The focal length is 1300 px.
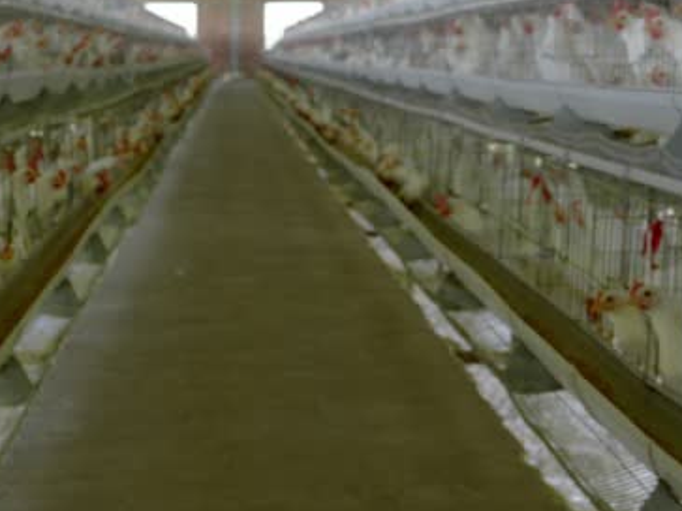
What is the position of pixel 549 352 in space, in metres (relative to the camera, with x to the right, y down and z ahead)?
(0.57, 0.27, 3.67)

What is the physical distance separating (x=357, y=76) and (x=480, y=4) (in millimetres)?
5615

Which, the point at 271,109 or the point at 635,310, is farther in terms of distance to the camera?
the point at 271,109

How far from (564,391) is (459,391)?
34cm

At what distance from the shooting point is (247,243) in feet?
24.5

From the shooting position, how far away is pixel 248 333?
5175 millimetres

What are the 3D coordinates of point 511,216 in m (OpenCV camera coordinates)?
(0.74, -0.17, 5.82)

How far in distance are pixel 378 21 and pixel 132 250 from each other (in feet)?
13.0

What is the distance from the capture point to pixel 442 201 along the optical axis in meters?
6.52

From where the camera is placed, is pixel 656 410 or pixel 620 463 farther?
pixel 620 463

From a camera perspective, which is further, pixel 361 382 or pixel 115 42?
pixel 115 42

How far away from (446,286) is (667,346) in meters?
2.69

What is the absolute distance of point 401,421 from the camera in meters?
4.02

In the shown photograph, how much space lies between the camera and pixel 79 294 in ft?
19.4

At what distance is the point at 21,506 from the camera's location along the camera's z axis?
3208 millimetres

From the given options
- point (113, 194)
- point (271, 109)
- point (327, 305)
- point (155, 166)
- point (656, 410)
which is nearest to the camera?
point (656, 410)

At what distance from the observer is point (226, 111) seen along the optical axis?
20743mm

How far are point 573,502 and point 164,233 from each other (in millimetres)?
4805

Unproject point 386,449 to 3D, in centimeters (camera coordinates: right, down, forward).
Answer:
(13, 56, 374)

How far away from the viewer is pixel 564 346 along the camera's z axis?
12.3ft

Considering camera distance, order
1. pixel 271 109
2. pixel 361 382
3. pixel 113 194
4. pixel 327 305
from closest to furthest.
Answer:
pixel 361 382, pixel 327 305, pixel 113 194, pixel 271 109

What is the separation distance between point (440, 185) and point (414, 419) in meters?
3.57

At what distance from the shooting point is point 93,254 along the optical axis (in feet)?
22.3
